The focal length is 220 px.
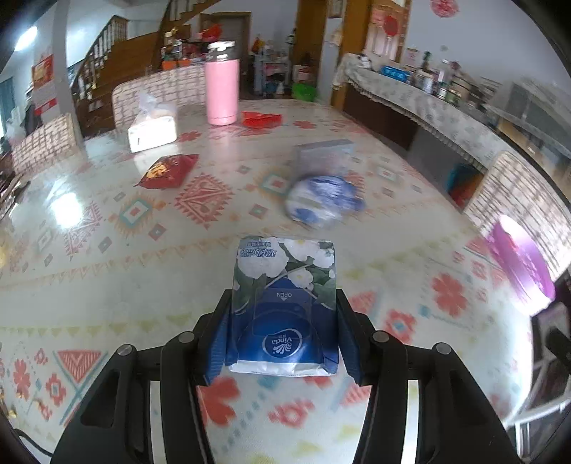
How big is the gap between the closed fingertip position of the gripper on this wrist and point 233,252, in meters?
0.086

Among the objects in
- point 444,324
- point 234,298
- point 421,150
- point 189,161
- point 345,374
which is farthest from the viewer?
point 421,150

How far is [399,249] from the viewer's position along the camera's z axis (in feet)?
0.711

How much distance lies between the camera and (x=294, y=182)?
26.7 centimetres

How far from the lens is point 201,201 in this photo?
0.244m

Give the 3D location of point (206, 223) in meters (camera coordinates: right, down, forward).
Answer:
(-0.082, -0.015, 0.221)

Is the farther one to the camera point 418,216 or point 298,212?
point 418,216

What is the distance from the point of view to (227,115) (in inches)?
15.36

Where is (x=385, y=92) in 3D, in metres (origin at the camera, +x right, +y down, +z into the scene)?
(0.630, -0.903, 1.043)

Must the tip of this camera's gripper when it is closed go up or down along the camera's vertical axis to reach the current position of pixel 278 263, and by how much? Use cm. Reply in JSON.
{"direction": "up", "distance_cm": 2.1}

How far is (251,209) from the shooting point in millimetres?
240

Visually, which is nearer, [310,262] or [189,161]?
[310,262]

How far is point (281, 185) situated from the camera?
27.3 cm

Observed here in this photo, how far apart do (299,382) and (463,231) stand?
0.308 m

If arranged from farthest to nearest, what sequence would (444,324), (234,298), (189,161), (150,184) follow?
(189,161) → (150,184) → (444,324) → (234,298)

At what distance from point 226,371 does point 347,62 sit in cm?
186.2

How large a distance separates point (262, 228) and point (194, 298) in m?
0.097

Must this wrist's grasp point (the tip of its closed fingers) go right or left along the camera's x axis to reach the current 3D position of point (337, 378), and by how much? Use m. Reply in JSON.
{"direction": "right", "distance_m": 0.039}

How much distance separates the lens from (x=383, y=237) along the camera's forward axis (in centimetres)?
22.7

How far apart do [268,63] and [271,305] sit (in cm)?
414.9

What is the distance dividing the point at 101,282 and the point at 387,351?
0.240m

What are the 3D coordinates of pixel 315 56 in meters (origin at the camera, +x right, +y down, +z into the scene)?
(0.477, -2.762, 2.469)

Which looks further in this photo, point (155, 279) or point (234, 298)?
point (155, 279)

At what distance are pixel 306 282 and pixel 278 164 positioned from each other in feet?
0.797

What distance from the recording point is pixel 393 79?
0.936m

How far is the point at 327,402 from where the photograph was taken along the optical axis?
0.119 m

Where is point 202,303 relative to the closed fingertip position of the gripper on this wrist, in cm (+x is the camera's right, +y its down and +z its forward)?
(-6.6, 1.9, 3.3)
